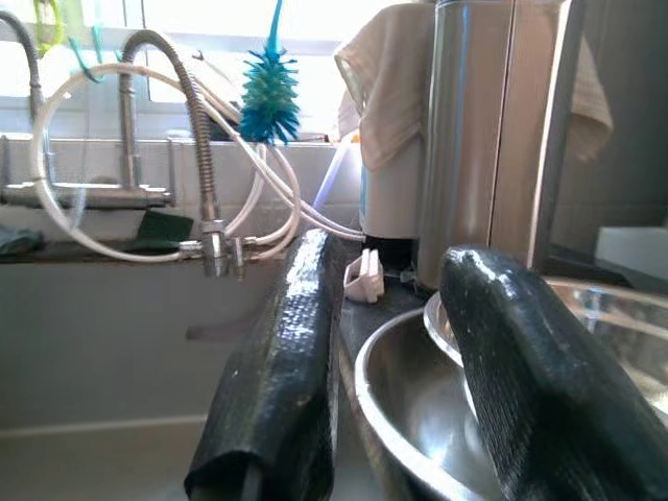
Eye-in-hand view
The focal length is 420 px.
depth from camera for the spot at pixel (x=314, y=147)
Tell me briefly. Approximately 21.5 in.
depth from camera for the spot at pixel (x=451, y=216)
Tell me briefly. Approximately 13.7 in.
depth from camera for the spot at pixel (x=407, y=239)
Tell me briefly. Approximately 17.9 in.
depth from camera for the spot at pixel (x=42, y=204)
Tell me briefly. Approximately 18.2 in.
depth from camera for the spot at pixel (x=550, y=293)
Tell me briefly. Approximately 2.7 in.
